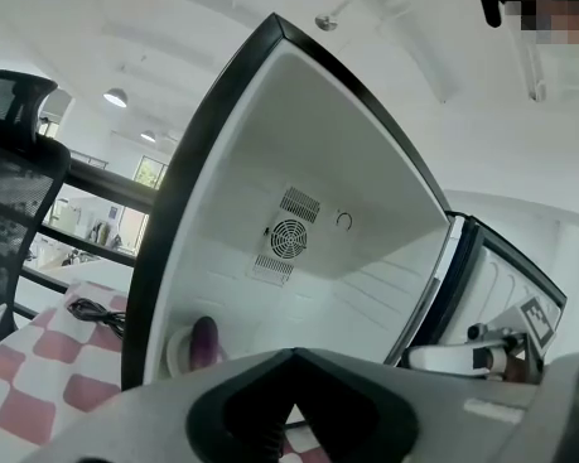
(1) Depth order question: does the spot at (242,239) come after the spot at (275,307) going away from the camera? (yes/no)
Solution: no
(2) How much further from the camera does the spot at (279,198) appear to be than the spot at (368,117) in centimeters? Roughly is fine.
Solution: 20
(3) Tell me how far into the scene the spot at (367,183) sits, measured from the camera. Use centimeters. Roughly is fine.
Solution: 31
